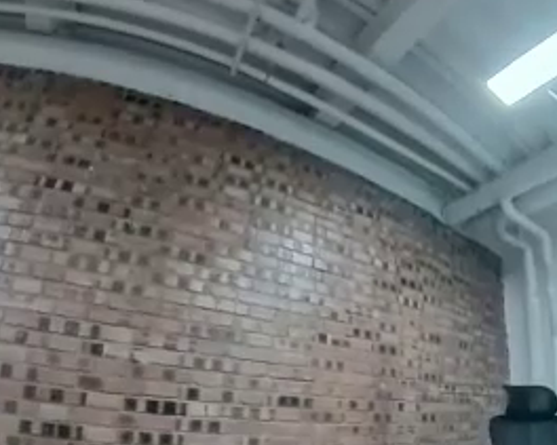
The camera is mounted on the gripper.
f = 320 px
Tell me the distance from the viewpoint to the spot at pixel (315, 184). About 1.76 m
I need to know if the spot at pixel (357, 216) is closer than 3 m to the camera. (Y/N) Y
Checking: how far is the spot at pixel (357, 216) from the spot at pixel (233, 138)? About 0.78 m
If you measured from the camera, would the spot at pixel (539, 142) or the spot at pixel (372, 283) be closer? The spot at pixel (372, 283)
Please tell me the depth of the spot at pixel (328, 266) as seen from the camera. About 1.56 m
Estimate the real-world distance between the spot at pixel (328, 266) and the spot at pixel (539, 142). About 1.99 m
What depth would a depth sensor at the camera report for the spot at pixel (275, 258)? About 1.46 m
